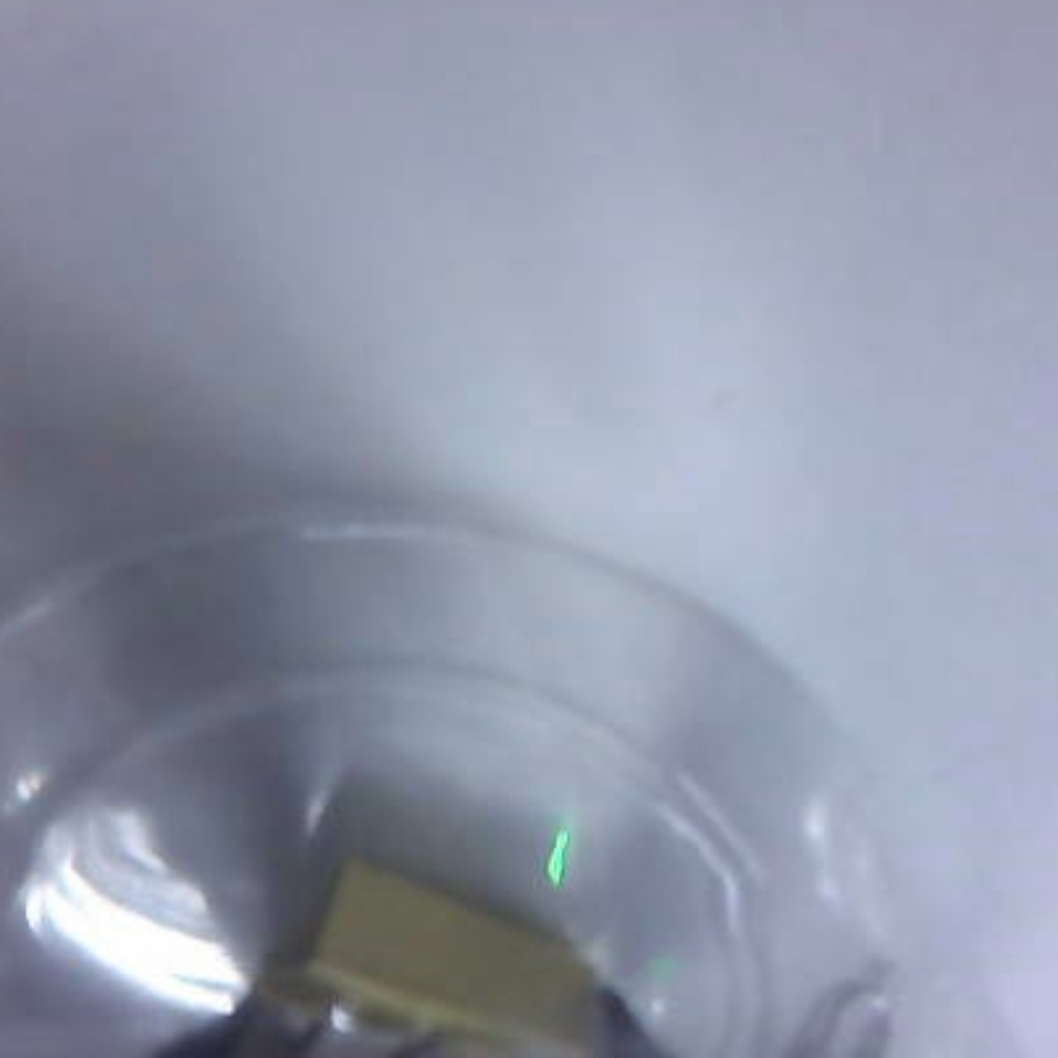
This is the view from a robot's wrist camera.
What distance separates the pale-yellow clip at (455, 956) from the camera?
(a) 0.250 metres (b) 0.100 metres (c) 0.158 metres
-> (b)
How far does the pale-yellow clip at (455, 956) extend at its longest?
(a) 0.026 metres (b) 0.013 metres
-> (a)
